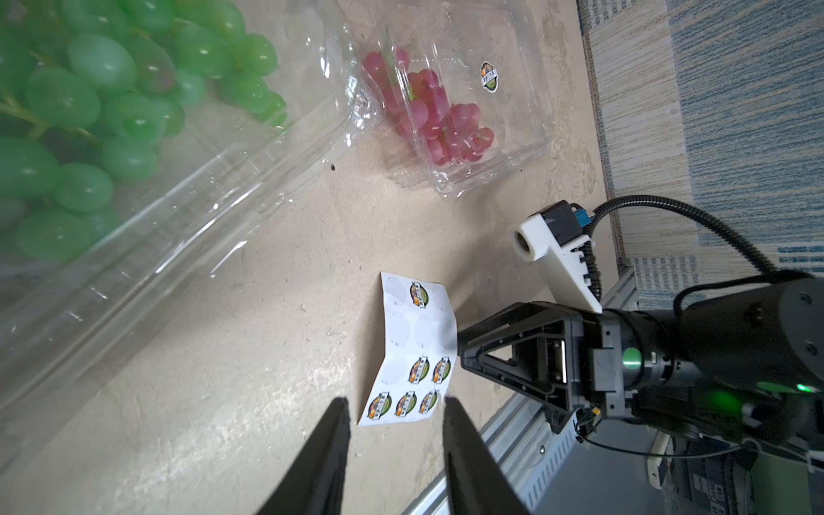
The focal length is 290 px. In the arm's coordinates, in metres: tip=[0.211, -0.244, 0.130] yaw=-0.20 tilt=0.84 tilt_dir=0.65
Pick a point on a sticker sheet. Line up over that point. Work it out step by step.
Sticker sheet: at (410, 385)
Spot straight below the gripper: (293, 352)
Offset right in the picture ≈ 0.089 m
Offset up in the picture ≈ -0.033 m
Picture right, in the arm's axes = (cos(yaw), sin(yaw)) = (cos(-0.20), sin(-0.20)) = (0.980, -0.199)
Picture up, in the arm's axes = (-sin(yaw), cos(yaw)) = (0.199, 0.980)
Move = offset right * picture right + offset up * picture up = 0.089 * (0.980, -0.199) + (-0.033) * (0.199, 0.980) = (0.081, -0.050) m
Goal = tip + move = (0.211, -0.244) + (0.081, -0.050) = (0.292, -0.294) m
Length of the move = sqrt(0.081^2 + (-0.050)^2) = 0.095 m
Lined up to begin with (within 0.02 m)? 0.095 >= 0.02, so no
